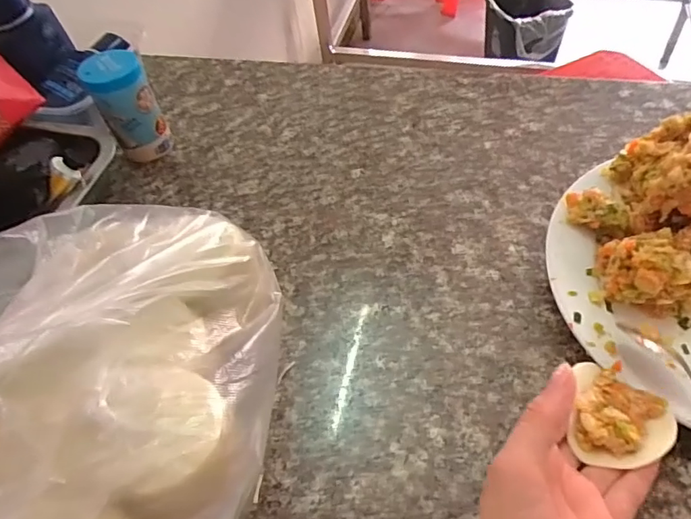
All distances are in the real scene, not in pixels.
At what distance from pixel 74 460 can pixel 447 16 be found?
2.124m

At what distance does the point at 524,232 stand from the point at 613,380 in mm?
147

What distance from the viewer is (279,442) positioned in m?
0.338

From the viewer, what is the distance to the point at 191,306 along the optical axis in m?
0.319

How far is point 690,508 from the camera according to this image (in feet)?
0.926

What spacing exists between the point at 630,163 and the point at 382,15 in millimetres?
2053

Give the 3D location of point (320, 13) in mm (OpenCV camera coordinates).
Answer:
(-67, -689, 1482)

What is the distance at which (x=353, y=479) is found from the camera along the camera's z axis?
0.318 meters

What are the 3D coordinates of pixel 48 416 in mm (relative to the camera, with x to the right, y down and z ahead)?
(-126, 67, 235)

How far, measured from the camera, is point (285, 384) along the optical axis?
1.181 ft

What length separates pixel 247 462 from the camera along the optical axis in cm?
28.4

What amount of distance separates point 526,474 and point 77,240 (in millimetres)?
280

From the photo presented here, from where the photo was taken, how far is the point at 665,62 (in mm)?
1654

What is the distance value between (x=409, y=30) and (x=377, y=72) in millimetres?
1773

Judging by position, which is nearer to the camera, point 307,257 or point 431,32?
point 307,257

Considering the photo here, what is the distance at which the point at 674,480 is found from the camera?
0.959ft

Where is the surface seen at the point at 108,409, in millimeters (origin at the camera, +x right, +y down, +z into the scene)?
(-117, 74, 270)

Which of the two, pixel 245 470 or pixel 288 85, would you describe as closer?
pixel 245 470

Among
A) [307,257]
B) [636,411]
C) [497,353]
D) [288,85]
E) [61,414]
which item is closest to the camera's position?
[61,414]

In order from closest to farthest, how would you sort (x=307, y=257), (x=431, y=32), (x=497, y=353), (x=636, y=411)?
1. (x=636, y=411)
2. (x=497, y=353)
3. (x=307, y=257)
4. (x=431, y=32)

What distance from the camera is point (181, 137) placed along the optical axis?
534 millimetres

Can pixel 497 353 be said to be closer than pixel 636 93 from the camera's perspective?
Yes

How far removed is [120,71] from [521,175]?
0.351 m
